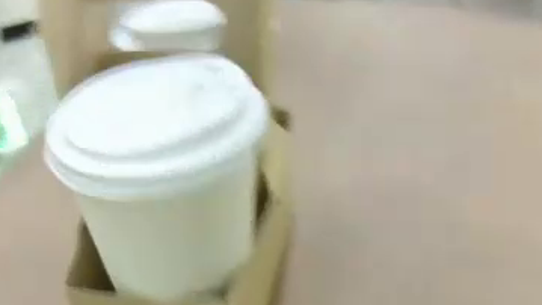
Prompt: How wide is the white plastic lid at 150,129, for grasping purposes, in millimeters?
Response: Approximately 86mm.

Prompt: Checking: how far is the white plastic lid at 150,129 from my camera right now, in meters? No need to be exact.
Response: It's about 0.19m away.

